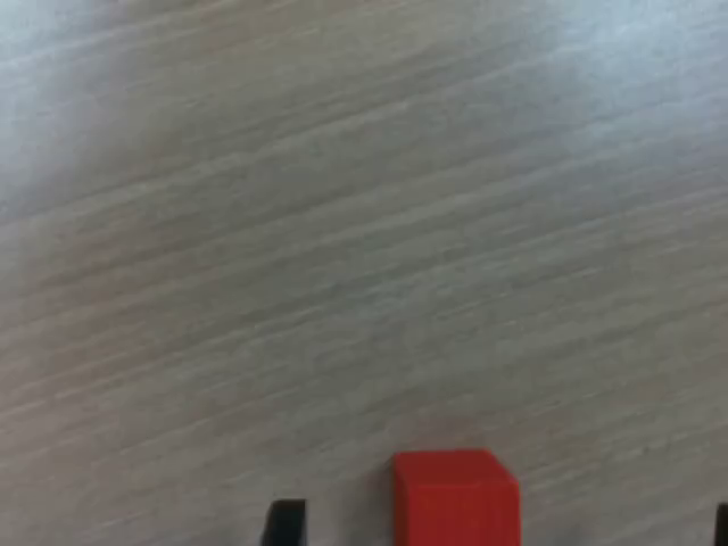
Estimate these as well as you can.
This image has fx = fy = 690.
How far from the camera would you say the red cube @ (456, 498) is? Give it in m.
0.151 metres.

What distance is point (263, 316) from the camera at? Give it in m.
0.172 metres.

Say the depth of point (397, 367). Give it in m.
0.176 metres.

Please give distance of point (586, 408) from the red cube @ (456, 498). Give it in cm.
5.0 centimetres.

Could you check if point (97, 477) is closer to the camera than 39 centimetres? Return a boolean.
True

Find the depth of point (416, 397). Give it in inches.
7.0 inches.

